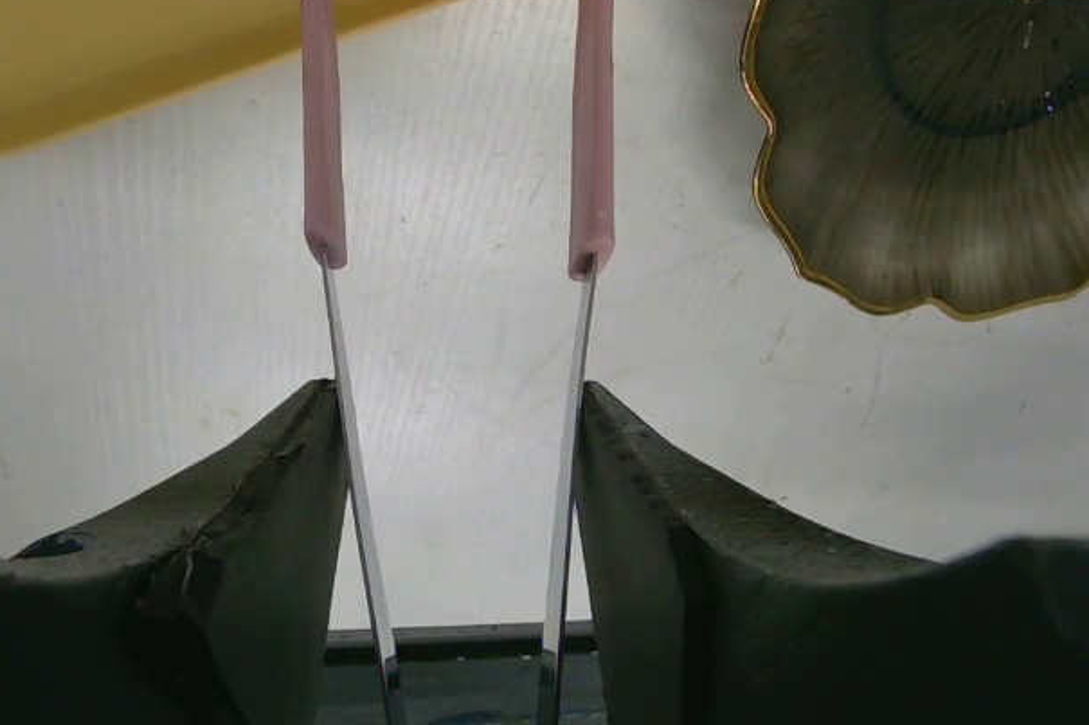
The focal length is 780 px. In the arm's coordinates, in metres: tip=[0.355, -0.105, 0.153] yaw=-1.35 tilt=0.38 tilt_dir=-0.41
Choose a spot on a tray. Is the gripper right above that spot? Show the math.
Tray: pixel (4, 13)
Spot straight below the gripper: (374, 148)
Offset right in the image: about -0.098 m
Offset up in the image: about 0.049 m
Image right, in the arm's axes = (cos(yaw), sin(yaw)) = (cos(-1.35), sin(-1.35)) = (0.219, -0.976)
Image up, in the arm's axes = (-sin(yaw), cos(yaw)) = (0.976, 0.219)
Move = offset right * image right + offset up * image up = -0.098 * (0.219, -0.976) + 0.049 * (0.976, 0.219) = (0.026, 0.106) m
Goal = tip + move = (0.355, -0.105) + (0.026, 0.106) = (0.381, 0.001) m
Distance to move = sqrt(0.026^2 + 0.106^2) = 0.109 m
Lined up (within 0.02 m)? 0.109 >= 0.02, so no
